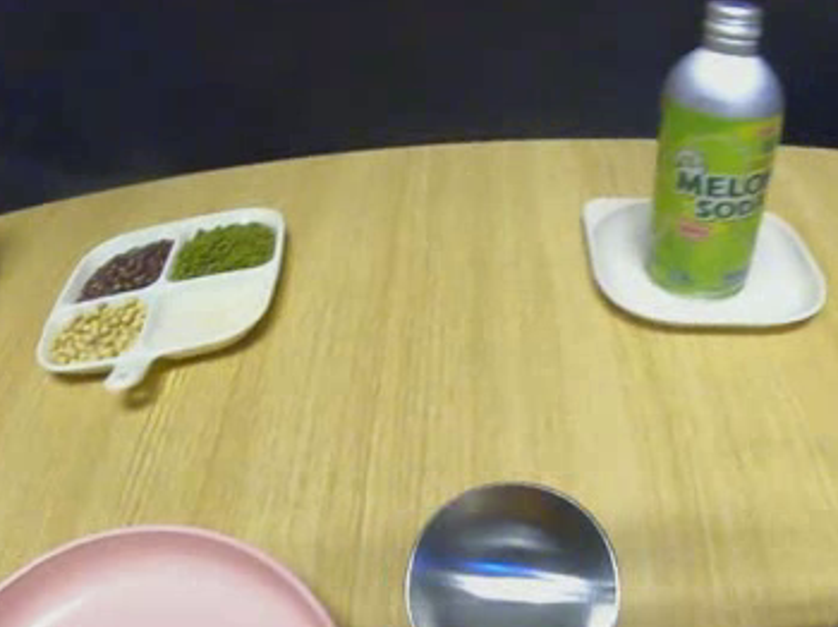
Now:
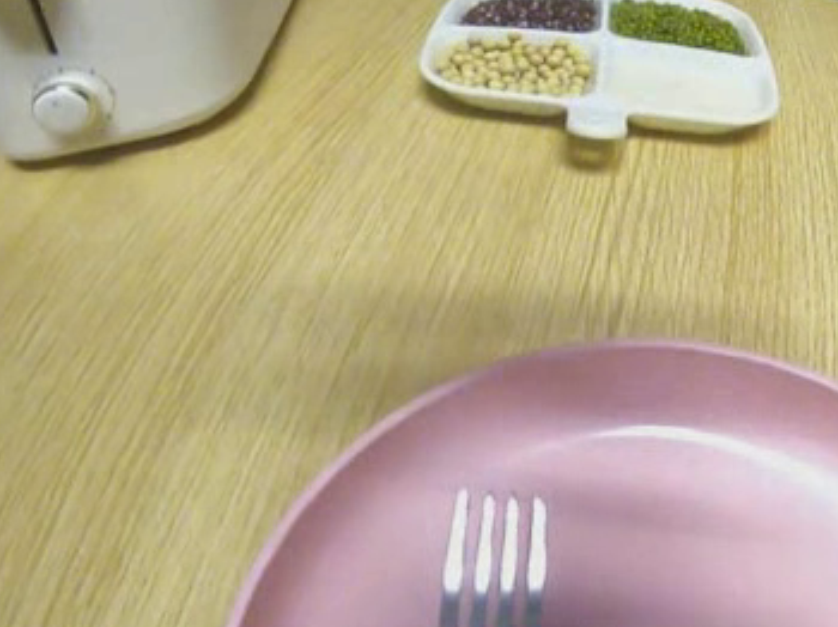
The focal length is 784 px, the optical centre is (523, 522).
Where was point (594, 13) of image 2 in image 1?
[166, 258]
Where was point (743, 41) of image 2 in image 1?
[269, 248]
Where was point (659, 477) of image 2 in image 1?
[134, 614]
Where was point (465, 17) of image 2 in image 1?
[80, 293]
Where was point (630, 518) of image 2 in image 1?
out of view
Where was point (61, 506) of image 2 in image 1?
out of view
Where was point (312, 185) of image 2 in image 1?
out of view
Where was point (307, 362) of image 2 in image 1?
out of view
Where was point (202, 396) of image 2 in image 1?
out of view
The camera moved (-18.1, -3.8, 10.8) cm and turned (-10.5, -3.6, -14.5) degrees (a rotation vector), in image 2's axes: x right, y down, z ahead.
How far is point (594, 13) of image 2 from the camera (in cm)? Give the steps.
Match in image 1: (166, 258)
Lens distortion: too large to triangulate
Depth: about 31.5 cm
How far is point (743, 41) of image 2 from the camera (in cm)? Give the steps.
Match in image 1: (269, 248)
Lens distortion: too large to triangulate
Depth: about 31.4 cm
